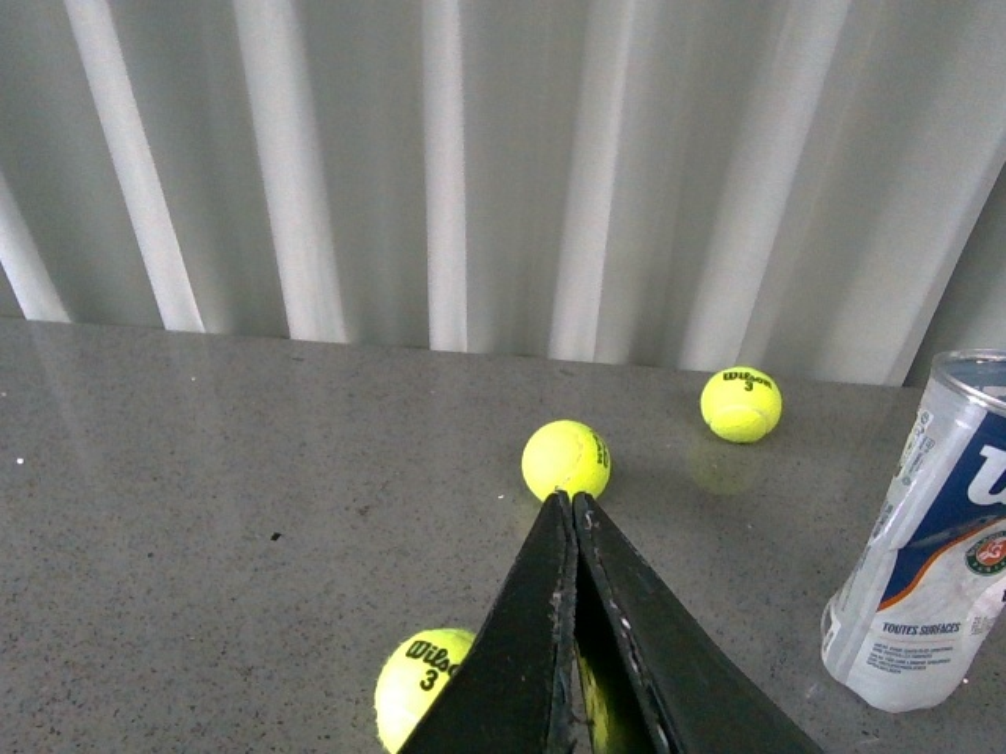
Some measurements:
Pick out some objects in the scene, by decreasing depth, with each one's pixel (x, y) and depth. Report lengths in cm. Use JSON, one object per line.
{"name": "yellow tennis ball", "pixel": [739, 404], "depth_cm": 54.5}
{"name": "yellow tennis ball", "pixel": [566, 454], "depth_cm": 45.5}
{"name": "tennis ball can", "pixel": [926, 588], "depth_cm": 31.4}
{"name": "yellow tennis ball", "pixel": [409, 682], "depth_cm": 29.5}

